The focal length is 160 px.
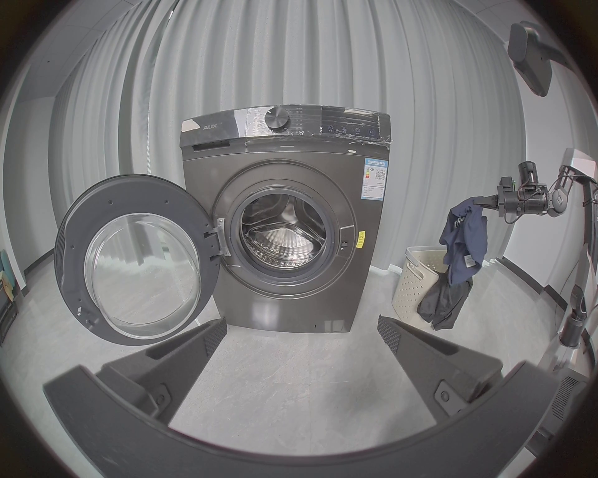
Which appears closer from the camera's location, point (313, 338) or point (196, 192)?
point (196, 192)

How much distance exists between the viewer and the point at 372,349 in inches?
23.02

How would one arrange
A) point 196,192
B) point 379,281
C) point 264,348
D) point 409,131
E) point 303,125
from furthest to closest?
point 379,281, point 409,131, point 264,348, point 196,192, point 303,125

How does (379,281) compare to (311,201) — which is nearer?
(311,201)

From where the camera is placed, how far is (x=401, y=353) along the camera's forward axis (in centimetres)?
6.8

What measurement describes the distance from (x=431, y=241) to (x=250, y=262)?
130.8 cm

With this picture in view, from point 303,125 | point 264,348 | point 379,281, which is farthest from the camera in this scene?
point 379,281

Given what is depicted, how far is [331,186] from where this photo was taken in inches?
16.45

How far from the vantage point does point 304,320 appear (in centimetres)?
62.8

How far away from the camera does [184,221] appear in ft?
1.181

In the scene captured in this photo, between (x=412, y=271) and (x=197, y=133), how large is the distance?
3.159 ft

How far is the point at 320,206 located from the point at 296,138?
189mm

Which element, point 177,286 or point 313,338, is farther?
point 313,338

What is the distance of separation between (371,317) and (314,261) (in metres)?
0.508

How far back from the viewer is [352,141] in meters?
0.355

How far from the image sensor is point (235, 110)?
0.339 meters

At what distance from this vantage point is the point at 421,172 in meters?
0.856

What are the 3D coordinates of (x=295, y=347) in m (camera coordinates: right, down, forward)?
(-0.018, 0.471, 0.613)

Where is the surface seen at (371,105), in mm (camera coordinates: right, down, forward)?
(408, -750, 700)

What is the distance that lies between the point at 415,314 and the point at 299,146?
82.5cm

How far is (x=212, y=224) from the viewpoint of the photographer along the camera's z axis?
1.454 ft

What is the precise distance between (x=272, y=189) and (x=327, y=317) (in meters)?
0.529

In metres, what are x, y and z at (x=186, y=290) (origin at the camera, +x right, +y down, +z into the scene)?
(-0.328, 0.154, 0.401)
